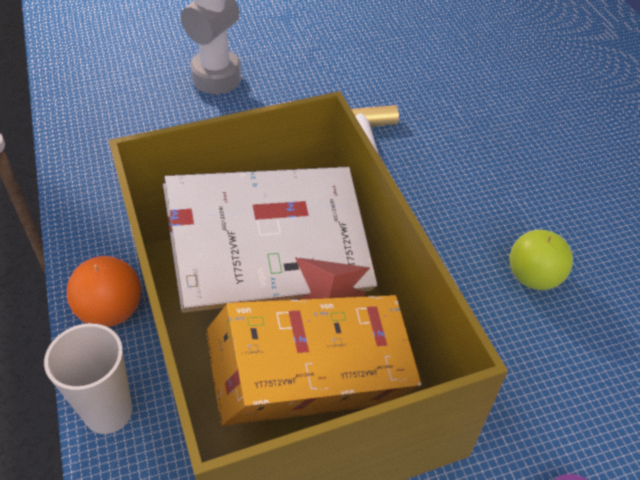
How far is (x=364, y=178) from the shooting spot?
2.561 ft

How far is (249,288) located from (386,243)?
165 millimetres

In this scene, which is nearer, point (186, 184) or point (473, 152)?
point (186, 184)

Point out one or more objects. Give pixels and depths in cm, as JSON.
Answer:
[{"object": "box", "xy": [308, 357], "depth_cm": 61.7}]

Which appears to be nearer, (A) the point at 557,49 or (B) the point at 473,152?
(B) the point at 473,152

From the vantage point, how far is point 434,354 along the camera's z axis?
0.71m

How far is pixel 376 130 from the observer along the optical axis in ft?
3.35

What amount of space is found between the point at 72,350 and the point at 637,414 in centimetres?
57.6

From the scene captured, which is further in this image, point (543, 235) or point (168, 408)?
point (543, 235)

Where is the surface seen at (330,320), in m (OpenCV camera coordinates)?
(0.009, 0.073, 0.645)

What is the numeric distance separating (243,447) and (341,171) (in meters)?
0.30

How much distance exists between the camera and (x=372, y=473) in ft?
2.12

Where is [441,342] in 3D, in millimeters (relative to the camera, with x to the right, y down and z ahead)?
(117, 98, 685)

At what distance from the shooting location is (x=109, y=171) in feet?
3.13

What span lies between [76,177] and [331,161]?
344 millimetres

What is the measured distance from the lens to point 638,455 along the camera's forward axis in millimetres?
715

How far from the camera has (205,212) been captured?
0.70 m

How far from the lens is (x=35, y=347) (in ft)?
5.75
